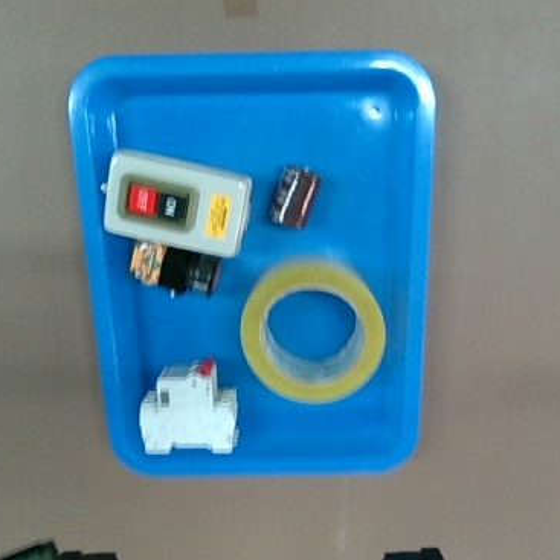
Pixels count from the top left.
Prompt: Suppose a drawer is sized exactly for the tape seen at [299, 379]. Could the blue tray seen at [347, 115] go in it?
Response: No

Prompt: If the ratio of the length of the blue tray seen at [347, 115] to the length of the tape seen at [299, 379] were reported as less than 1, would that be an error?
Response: Yes

